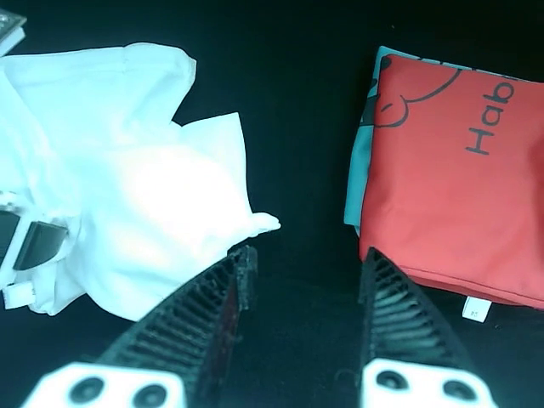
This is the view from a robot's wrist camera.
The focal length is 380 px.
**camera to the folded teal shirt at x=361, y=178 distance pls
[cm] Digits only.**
26.2

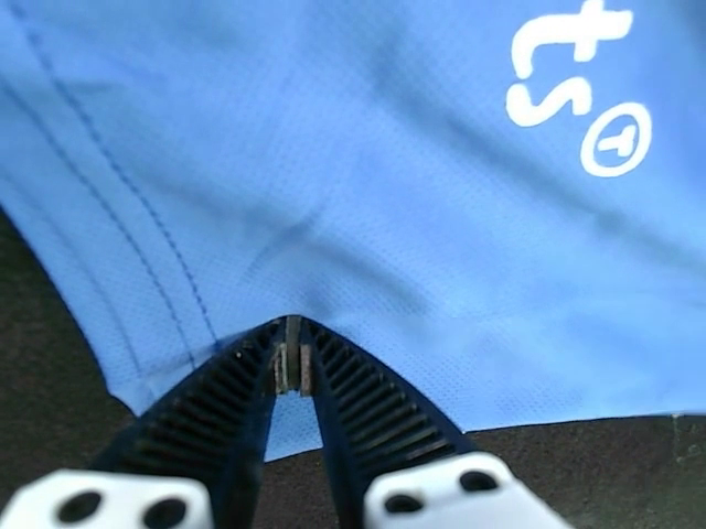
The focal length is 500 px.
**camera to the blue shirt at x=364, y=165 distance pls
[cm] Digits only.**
11.4

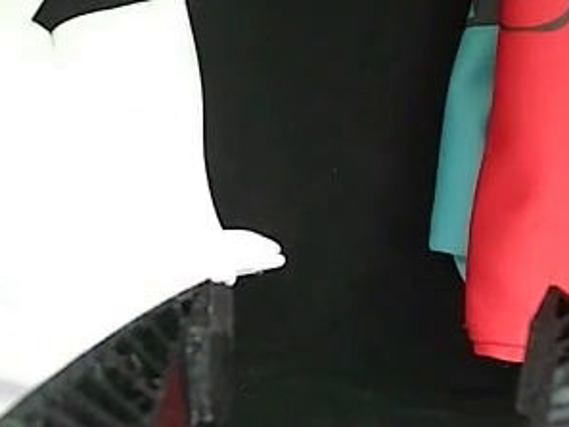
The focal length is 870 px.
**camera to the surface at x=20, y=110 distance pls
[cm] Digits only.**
26.7

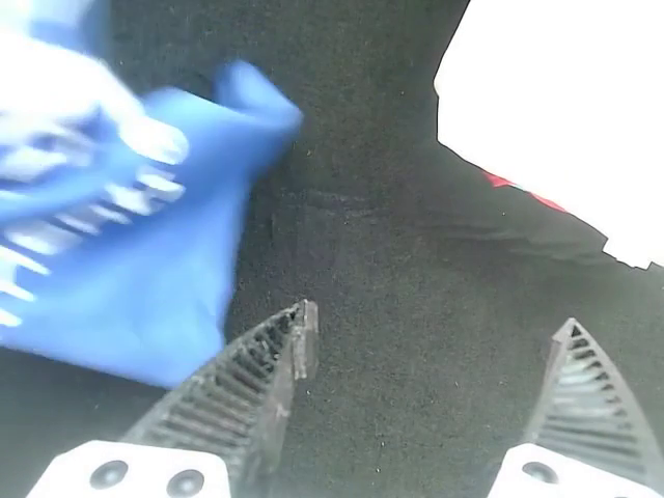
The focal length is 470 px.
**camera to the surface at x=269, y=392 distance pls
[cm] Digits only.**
13.2

